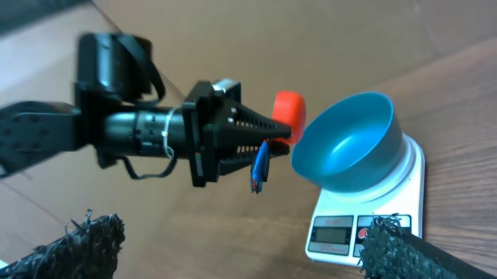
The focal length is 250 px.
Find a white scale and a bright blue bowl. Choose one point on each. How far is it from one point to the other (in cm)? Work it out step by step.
White scale: pixel (345, 209), depth ≈ 35.8 cm
Bright blue bowl: pixel (345, 155), depth ≈ 41.7 cm
Difference across the image ≈ 7.7 cm
Depth difference = 41.7 − 35.8 = 5.9 cm
Distance = √(difference across the image² + depth difference²) = √(7.7² + 5.9²) = 9.7 cm
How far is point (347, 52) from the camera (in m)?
0.57
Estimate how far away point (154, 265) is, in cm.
73.7
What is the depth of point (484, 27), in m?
0.43
